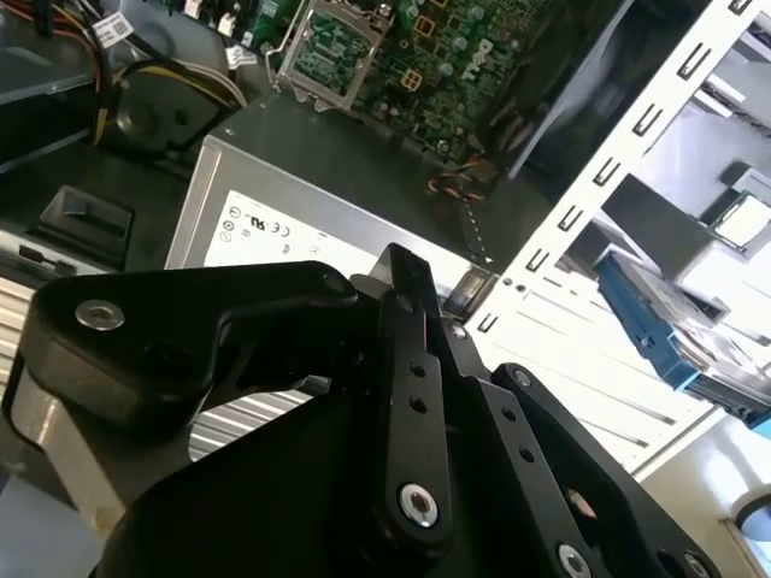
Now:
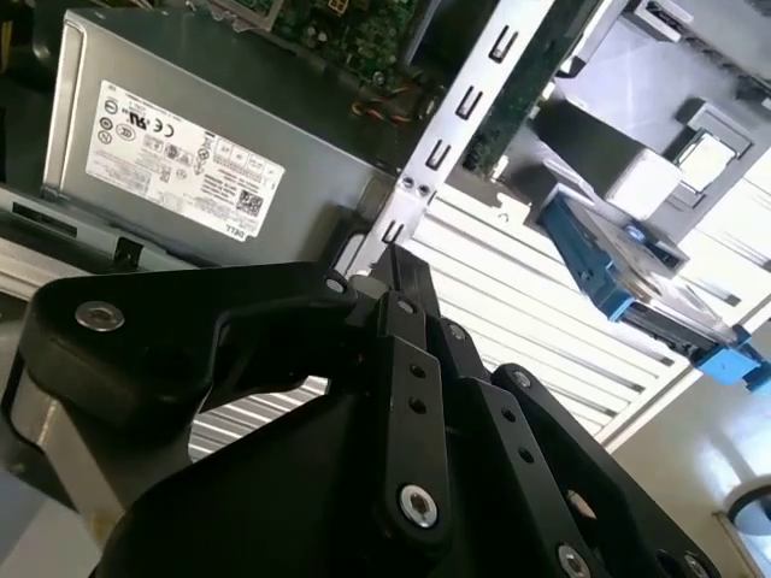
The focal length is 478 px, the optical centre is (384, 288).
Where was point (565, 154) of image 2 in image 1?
[617, 218]
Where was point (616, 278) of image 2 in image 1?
[677, 349]
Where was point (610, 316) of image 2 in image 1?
[676, 387]
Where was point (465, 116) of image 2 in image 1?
[565, 229]
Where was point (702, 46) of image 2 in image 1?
[750, 120]
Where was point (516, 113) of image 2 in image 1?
hidden
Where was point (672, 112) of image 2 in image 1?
[717, 174]
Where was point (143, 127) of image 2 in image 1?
[262, 228]
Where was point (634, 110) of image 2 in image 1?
[681, 172]
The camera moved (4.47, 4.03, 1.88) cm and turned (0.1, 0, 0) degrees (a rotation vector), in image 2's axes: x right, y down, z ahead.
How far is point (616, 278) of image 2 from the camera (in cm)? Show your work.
Same point in image 1: (677, 349)
Lens distortion: small
Corrected for the turn = (677, 349) rotated by (-0.1, 0, 0) degrees = (677, 350)
Shift in y = 350 - 278 = 72 px
Pixels from centre = 350 - 288 = 62 px
Depth = (focal length · move down - pixels from centre · move ahead) / shift = (478 · 4.03 - 62 · 1.88) / 72 = (1926.34 - 116.56) / 72 = 1809.78 / 72 = 25.1 cm
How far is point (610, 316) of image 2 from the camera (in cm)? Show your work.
Same point in image 1: (676, 387)
Lens distortion: small
Corrected for the turn = (676, 387) rotated by (-0.1, 0, 0) degrees = (676, 388)
Shift in y = 388 - 316 = 72 px
Pixels from centre = 388 - 288 = 100 px
Depth = (focal length · move down - pixels from centre · move ahead) / shift = (478 · 4.03 - 100 · 1.88) / 72 = (1926.34 - 188) / 72 = 1738.34 / 72 = 24.1 cm
